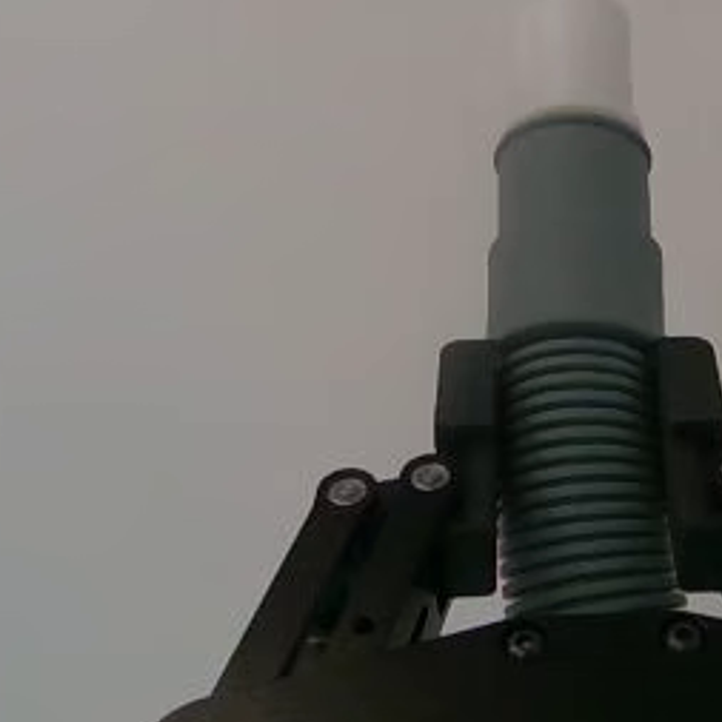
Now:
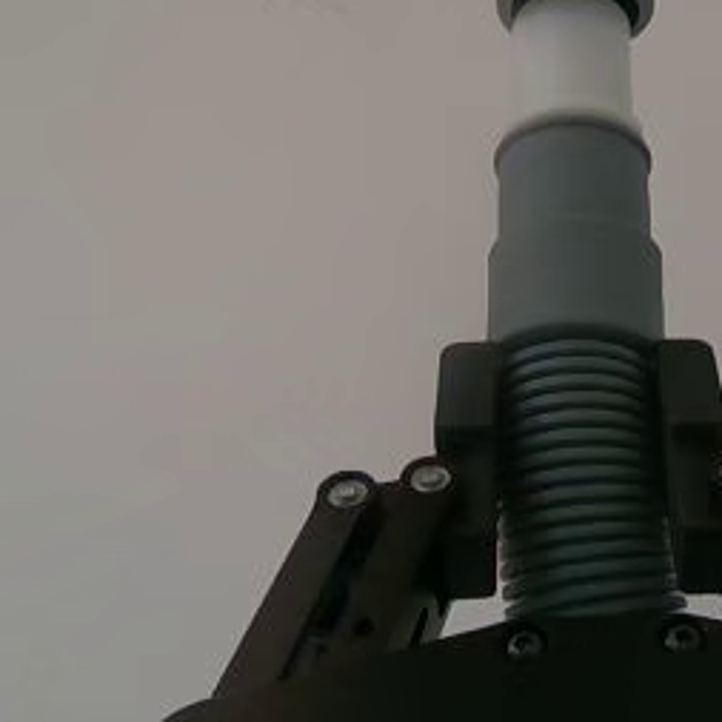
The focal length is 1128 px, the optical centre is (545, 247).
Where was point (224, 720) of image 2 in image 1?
on the gripper
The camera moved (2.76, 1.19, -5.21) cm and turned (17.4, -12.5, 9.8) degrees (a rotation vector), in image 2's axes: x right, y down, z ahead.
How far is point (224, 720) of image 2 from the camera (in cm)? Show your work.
Match in image 1: it moves with the camera, so can't triangulate
Estimated depth ≈ 9.8 cm
